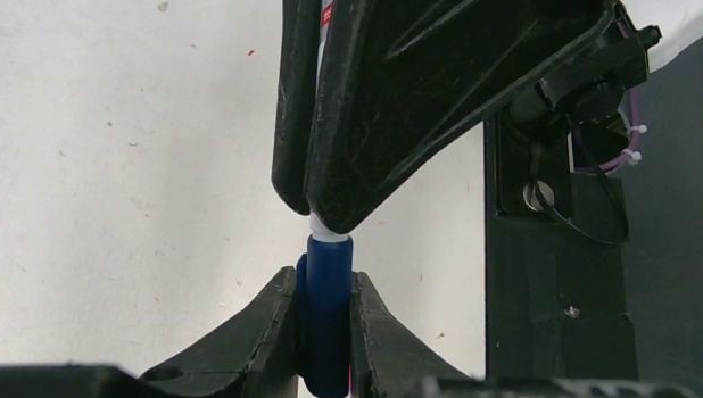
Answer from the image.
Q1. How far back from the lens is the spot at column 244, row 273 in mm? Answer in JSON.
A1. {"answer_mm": 395}

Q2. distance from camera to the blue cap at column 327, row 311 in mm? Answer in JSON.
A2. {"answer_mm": 118}

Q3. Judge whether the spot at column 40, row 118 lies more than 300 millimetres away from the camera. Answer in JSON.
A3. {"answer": true}

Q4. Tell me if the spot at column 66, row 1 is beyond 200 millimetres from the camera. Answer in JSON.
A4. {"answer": true}

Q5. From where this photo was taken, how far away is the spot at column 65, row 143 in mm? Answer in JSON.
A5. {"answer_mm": 411}

